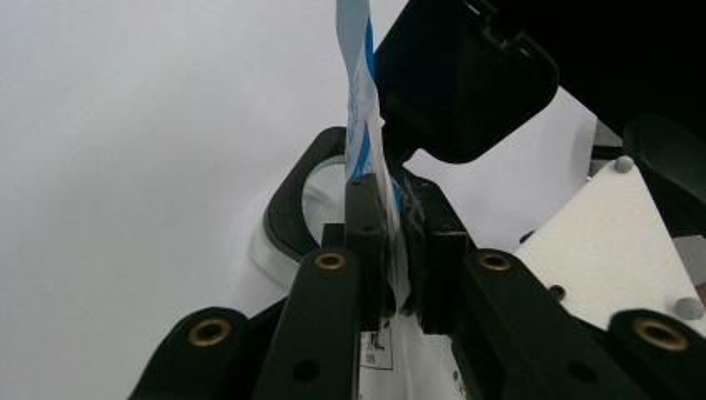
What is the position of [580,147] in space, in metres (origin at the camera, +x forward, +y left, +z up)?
(0.406, -0.260, 0.059)

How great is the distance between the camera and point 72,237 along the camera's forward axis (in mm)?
198

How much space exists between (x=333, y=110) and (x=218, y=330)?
9.89 inches

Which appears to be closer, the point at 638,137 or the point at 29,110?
the point at 29,110

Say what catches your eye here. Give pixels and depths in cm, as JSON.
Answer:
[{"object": "pouch", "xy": [367, 150], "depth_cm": 11.5}]

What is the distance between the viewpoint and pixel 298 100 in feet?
0.936

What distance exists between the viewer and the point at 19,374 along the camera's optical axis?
0.172 metres

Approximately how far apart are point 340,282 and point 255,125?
21.8 centimetres

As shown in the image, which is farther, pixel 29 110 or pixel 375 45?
pixel 375 45

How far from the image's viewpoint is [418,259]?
0.086m

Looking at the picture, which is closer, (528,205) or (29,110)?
(29,110)

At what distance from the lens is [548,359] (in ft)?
0.167

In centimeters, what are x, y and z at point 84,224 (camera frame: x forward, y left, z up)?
(20.3, 15.1, -1.4)

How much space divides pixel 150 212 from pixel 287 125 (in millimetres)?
112

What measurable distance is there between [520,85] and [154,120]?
22.0 centimetres

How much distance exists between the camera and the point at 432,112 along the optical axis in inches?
7.06

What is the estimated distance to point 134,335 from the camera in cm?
19.3

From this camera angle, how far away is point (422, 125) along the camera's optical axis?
7.36 inches
